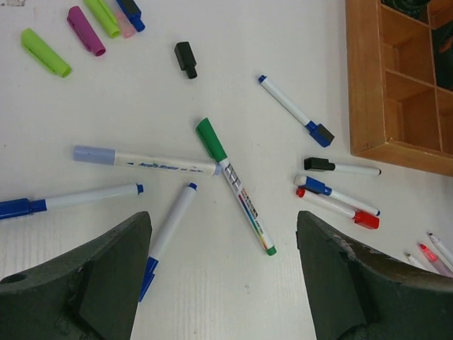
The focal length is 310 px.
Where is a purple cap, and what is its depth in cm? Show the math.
Pixel: (76, 18)
Edge pixels: (70, 8), (99, 55)
Apparent size = sqrt((99 - 70)^2 + (55 - 8)^2) = 55 px
Real size ≈ 4.3 cm
Distance from the camera = focal length * real size / apparent size = 310 * 4.3 / 55 = 24.2 cm
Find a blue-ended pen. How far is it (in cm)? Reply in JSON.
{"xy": [19, 207], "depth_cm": 21.0}
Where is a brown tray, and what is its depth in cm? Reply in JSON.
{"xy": [408, 122], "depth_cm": 38.6}
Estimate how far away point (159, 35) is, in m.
0.290
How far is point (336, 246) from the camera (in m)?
0.098
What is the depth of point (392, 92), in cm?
37.5
